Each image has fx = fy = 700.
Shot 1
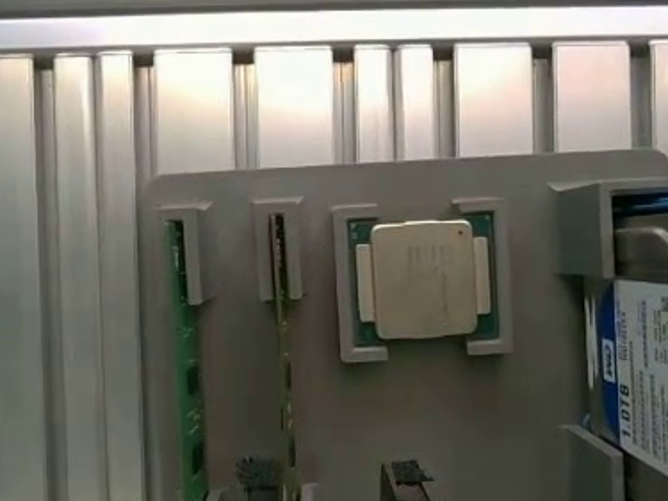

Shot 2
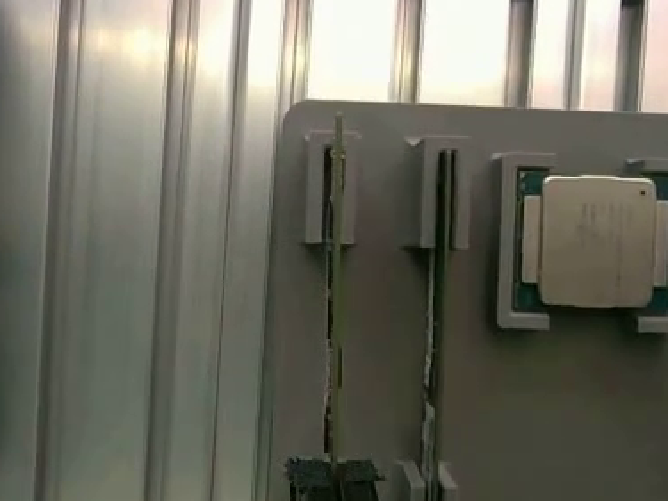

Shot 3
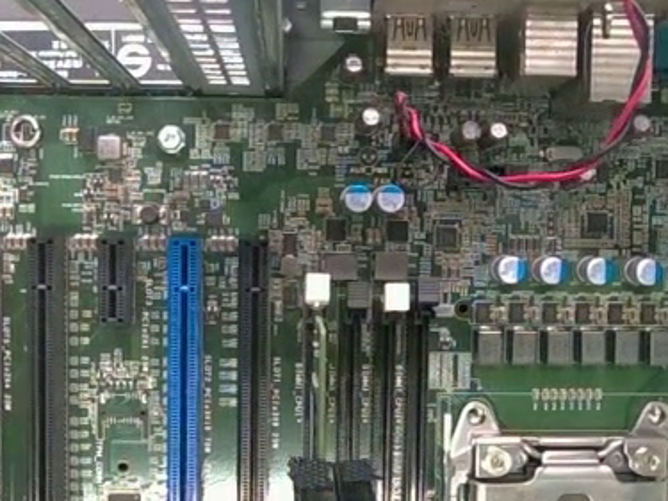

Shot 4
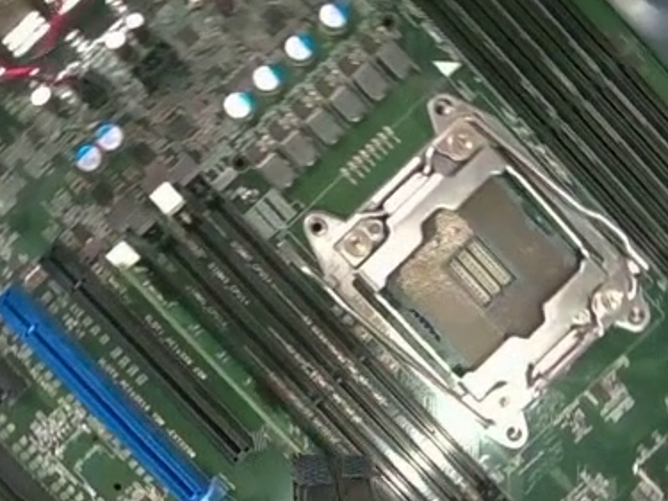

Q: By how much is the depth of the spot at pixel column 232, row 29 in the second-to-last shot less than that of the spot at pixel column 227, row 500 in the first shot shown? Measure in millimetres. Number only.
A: 127
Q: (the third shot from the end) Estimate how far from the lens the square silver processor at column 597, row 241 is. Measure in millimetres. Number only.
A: 234
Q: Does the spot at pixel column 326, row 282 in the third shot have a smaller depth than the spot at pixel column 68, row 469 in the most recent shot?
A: yep
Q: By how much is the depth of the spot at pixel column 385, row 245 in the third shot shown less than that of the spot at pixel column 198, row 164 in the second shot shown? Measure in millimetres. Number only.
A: 35
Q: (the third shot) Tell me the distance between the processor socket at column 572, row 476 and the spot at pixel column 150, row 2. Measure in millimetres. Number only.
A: 173
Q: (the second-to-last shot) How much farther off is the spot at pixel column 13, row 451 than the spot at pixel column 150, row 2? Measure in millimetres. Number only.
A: 78
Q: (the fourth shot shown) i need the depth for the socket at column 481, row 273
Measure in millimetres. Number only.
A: 228
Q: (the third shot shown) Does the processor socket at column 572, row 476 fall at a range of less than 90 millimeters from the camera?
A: nope
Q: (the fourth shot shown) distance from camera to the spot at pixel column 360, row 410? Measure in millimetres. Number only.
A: 225
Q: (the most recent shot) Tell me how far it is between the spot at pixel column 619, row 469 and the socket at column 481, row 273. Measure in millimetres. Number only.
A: 81
